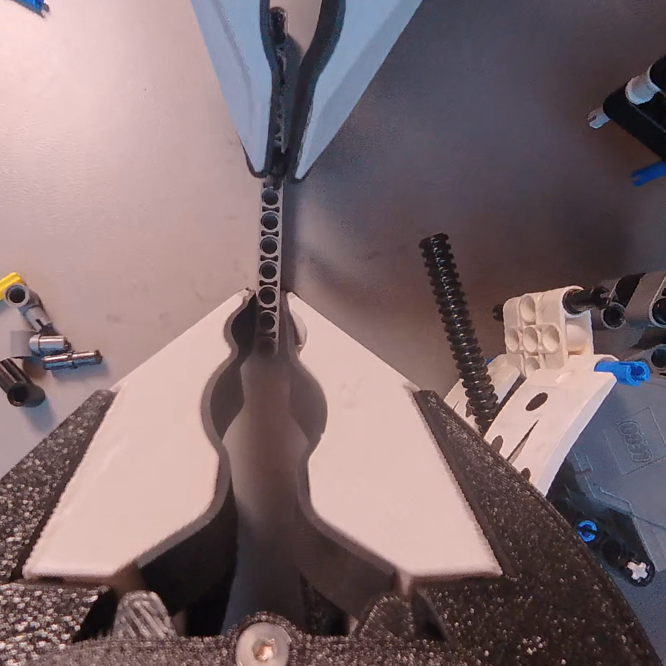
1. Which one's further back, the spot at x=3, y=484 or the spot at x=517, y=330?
spot at x=517, y=330
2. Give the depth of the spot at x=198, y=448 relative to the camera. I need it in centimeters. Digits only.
8.0
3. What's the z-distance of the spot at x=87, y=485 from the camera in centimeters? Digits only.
7.1
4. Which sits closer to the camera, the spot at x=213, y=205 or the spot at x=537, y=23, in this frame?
spot at x=213, y=205
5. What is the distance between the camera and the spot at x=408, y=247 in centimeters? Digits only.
16.5
